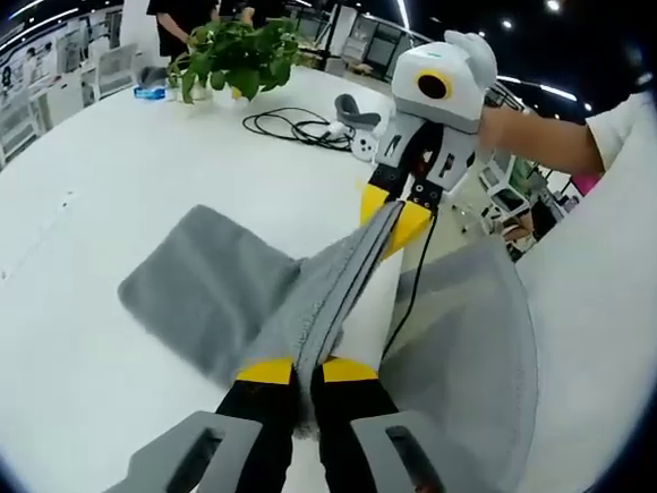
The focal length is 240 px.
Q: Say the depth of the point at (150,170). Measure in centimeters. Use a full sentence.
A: The camera is separated from the point at (150,170) by 35.0 cm.
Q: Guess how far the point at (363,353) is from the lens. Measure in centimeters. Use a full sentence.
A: The distance between the lens and the point at (363,353) is 28.0 cm.
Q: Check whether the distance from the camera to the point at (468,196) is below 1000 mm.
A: No
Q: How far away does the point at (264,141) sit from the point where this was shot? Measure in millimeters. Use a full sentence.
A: The point at (264,141) has a depth from the camera of 515 mm.
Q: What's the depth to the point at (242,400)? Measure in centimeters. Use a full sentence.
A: From where the picture was taken, the point at (242,400) is about 6.6 cm away.
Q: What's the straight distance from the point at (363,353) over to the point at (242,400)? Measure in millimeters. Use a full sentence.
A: The direct distance between the point at (363,353) and the point at (242,400) works out to 240 mm.
